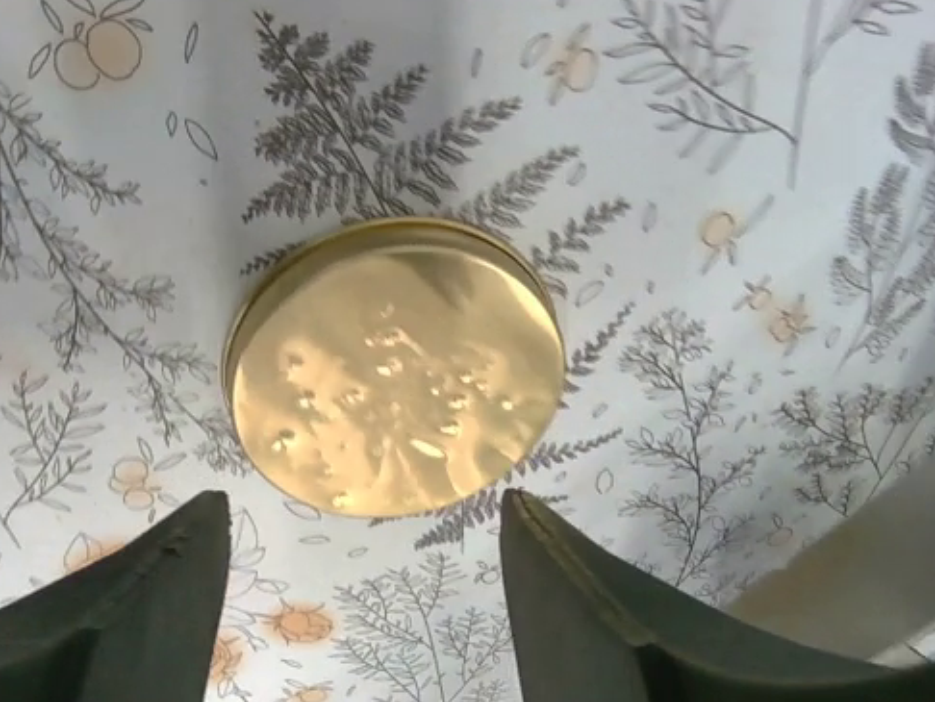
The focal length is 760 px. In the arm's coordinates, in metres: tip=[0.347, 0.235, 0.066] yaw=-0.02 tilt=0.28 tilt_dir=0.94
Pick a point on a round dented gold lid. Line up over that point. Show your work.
Round dented gold lid: at (395, 362)
Going straight down, the gripper lands at: (341, 400)
Gap right in the image ≈ 0.013 m
Gap up in the image ≈ 0.009 m
Image right, in the arm's axes = (cos(yaw), sin(yaw)) = (cos(-0.02), sin(-0.02)) = (1.000, -0.020)
Image up, in the arm's axes = (-sin(yaw), cos(yaw)) = (0.020, 1.000)
Move = gap right × image right + gap up × image up = 0.013 × (1.000, -0.020) + 0.009 × (0.020, 1.000) = (0.013, 0.009) m
Target = tip + move = (0.347, 0.235) + (0.013, 0.009) = (0.360, 0.244) m
Length of the move = √(0.013² + 0.009²) = 0.016 m
Lined up before moving (within 0.02 m)? 0.016 < 0.02, so yes
